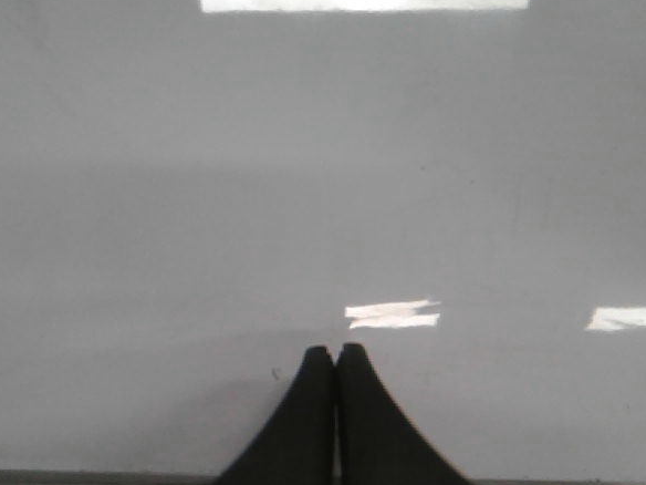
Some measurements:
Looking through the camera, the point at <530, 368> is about 14.9cm away.
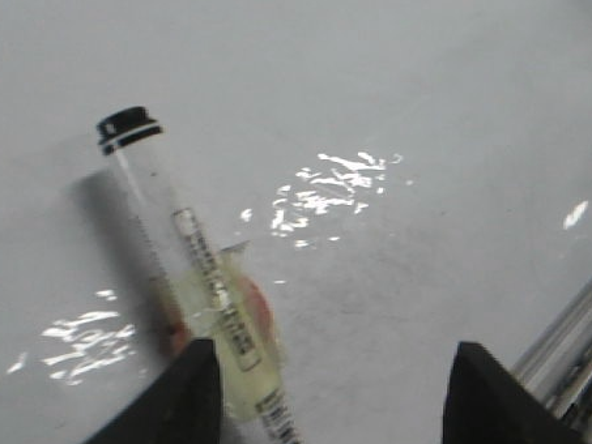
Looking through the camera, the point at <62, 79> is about 18.3cm away.
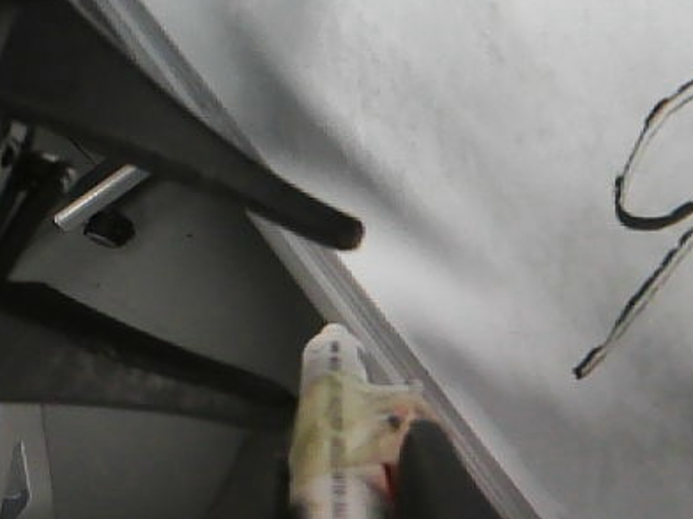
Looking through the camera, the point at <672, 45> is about 18.6cm away.
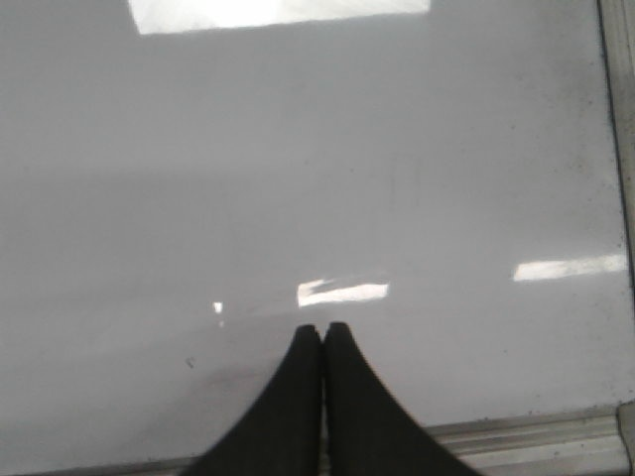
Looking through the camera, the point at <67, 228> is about 14.2cm away.
